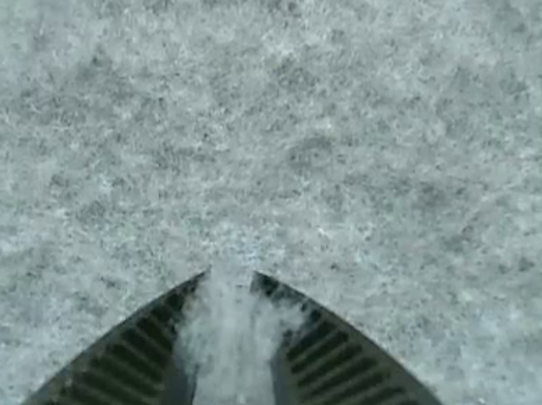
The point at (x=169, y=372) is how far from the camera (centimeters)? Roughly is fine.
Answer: 10 cm
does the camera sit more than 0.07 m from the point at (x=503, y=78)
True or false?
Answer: true
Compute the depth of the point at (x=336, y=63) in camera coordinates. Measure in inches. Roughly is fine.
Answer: 5 in
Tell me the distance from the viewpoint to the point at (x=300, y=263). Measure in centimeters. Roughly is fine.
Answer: 14 cm
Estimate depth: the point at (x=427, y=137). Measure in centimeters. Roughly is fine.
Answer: 14 cm
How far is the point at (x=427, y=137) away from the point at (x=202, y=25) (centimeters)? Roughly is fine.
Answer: 6 cm
